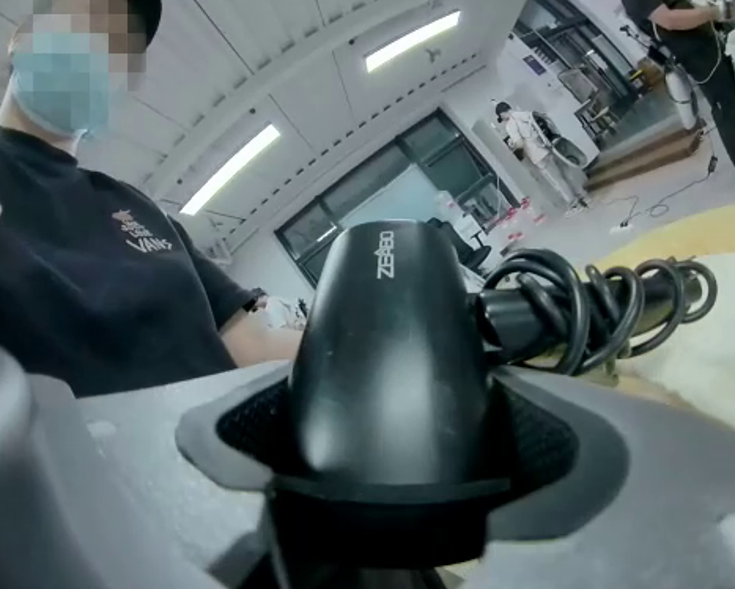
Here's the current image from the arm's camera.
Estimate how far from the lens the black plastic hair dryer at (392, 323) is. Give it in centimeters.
9 centimetres

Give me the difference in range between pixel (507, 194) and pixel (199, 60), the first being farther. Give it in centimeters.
217 centimetres

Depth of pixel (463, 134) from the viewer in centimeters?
319 centimetres

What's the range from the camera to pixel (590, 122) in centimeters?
229 centimetres

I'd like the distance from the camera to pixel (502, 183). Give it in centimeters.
316 centimetres

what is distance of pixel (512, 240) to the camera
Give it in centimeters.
299 centimetres

